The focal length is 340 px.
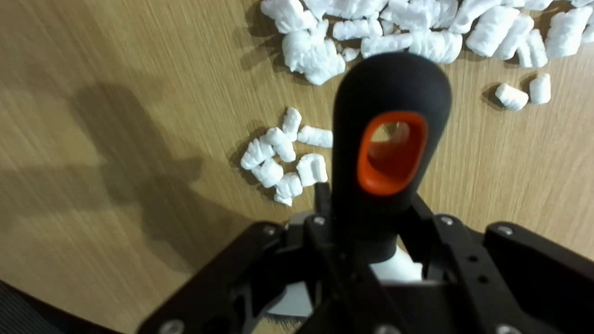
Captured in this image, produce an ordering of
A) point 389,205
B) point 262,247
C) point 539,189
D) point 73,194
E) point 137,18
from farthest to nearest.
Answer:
point 539,189 > point 73,194 > point 137,18 > point 389,205 > point 262,247

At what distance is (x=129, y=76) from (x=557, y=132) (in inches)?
13.22

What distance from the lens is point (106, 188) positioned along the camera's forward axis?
27.6 centimetres

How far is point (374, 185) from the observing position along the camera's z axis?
0.123m

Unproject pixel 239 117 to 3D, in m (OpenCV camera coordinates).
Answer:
(-0.045, -0.038, 0.253)

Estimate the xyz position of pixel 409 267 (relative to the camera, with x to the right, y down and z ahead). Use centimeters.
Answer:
(4.9, 4.5, 15.3)

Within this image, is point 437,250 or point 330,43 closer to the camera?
point 437,250

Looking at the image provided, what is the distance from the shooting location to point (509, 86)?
25.5 centimetres

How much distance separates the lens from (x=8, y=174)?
0.264 meters

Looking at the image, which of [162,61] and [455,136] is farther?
[455,136]

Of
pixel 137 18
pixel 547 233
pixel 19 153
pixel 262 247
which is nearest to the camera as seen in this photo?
pixel 262 247

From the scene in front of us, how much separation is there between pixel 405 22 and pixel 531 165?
182 mm

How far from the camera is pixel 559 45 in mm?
236

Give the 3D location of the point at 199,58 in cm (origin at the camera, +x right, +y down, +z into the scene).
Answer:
(-6.7, -7.4, 22.9)

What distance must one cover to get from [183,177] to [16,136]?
0.119 metres

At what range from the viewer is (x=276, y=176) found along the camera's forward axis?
0.274 meters

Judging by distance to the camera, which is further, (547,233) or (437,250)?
(547,233)

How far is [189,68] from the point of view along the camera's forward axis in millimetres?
232

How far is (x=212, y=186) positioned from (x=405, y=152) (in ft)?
0.653

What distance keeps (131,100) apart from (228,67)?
74 millimetres

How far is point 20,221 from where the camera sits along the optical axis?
287mm

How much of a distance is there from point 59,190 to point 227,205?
0.133 metres

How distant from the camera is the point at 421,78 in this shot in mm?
97
